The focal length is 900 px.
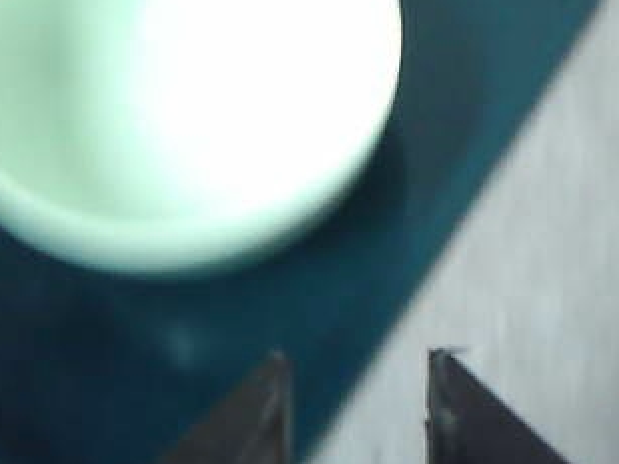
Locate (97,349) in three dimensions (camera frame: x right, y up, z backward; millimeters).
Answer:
(-67, -37, -293)

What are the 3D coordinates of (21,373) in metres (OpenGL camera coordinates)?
(-0.090, -0.044, -0.293)

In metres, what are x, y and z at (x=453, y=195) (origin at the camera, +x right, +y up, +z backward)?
(0.048, 0.012, -0.296)

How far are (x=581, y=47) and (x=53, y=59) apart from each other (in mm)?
183

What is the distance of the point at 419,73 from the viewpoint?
31.9 centimetres

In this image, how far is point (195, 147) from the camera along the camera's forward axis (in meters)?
0.309

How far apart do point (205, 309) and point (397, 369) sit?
0.210 ft

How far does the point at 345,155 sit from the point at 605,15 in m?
0.138

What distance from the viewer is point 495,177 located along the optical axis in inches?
11.95

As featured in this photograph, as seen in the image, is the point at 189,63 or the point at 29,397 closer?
the point at 29,397

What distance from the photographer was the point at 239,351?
28.7 centimetres

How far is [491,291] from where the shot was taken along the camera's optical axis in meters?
0.289

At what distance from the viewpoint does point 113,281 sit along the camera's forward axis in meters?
0.302

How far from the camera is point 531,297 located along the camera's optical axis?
0.940 feet

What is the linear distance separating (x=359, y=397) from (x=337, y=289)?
34 millimetres

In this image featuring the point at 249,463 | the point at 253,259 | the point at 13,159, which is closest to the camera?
the point at 249,463

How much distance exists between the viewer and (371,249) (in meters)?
0.295

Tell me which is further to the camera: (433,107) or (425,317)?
(433,107)

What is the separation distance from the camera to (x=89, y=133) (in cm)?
30.2

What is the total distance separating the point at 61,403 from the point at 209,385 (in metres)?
0.046

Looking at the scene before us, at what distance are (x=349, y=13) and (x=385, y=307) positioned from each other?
93 millimetres

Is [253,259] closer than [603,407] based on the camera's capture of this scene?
No

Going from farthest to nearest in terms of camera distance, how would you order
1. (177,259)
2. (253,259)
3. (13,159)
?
(253,259) > (13,159) > (177,259)
